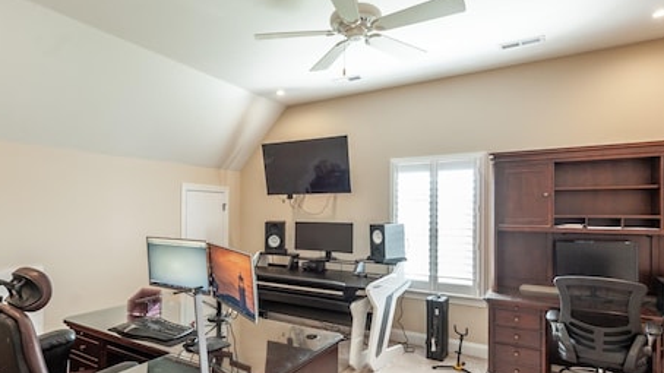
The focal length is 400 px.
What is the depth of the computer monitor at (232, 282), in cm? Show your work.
Endpoints: (209, 244), (256, 320)
Physical size ≈ 42.9 cm
Size in the image = √((256 − 209)² + (320 − 244)²) = 89 px
Distance = focal length × physical size ÷ size in the image = 400 × 42.9 ÷ 89 = 192.8 cm
